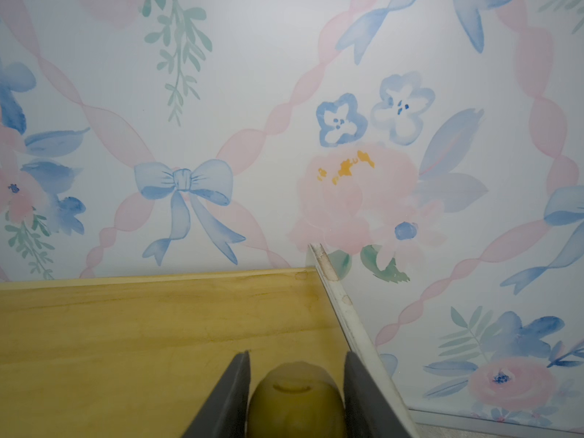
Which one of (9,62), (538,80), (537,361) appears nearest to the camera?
(538,80)

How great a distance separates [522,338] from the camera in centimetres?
38.7

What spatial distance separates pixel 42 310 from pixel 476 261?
0.480 m

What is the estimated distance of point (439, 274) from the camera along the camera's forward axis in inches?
14.33

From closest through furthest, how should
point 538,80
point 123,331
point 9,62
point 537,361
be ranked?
point 123,331 → point 538,80 → point 9,62 → point 537,361

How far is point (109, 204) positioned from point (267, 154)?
0.256m

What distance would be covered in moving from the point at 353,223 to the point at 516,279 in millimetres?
254

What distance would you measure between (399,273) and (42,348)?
1.265ft

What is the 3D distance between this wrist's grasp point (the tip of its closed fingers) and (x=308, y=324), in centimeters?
8.7

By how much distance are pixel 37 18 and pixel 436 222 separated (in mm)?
551

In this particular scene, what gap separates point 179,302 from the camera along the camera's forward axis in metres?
0.189

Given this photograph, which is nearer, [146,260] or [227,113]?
[227,113]

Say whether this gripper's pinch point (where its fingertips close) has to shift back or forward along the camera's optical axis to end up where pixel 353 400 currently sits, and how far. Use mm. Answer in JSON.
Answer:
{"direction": "back", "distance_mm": 20}

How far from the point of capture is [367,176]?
0.326m

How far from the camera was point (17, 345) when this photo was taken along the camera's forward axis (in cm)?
15.0

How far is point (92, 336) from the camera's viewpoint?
158mm

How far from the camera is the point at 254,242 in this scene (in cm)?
37.7

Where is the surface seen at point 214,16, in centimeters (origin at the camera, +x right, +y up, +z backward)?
(-8.7, 21.3, -28.1)

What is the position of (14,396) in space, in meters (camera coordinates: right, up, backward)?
(-0.143, -0.085, -0.125)

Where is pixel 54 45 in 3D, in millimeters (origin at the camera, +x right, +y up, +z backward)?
(-288, 197, -305)

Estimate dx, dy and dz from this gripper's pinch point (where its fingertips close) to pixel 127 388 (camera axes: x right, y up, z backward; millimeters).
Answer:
(-89, -32, -38)

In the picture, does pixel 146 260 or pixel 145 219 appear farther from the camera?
pixel 146 260

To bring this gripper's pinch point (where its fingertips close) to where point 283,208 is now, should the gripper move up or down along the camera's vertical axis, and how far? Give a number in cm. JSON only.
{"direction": "up", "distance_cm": 6.7}

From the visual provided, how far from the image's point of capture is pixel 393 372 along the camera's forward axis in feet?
1.444

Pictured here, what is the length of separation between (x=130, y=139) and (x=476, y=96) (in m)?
0.436

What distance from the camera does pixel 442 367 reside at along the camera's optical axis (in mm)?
425

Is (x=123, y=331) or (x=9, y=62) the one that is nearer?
(x=123, y=331)
